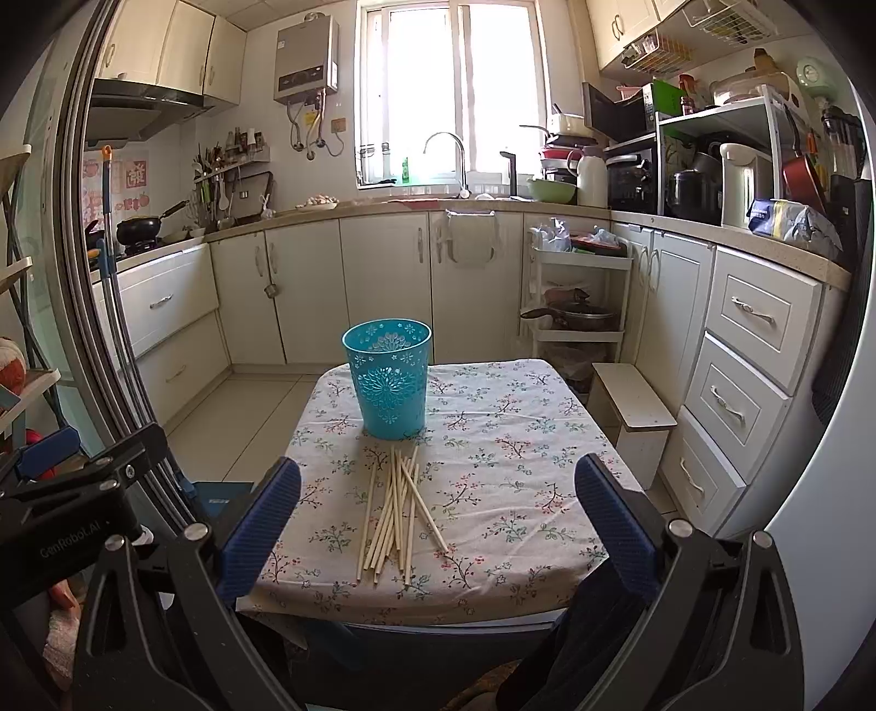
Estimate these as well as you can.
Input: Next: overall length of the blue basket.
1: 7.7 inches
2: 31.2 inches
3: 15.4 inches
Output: 1
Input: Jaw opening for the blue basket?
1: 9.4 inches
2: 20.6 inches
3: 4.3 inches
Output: 3
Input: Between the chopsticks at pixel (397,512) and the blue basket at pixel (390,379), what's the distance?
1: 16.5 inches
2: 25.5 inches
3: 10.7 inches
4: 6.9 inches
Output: 4
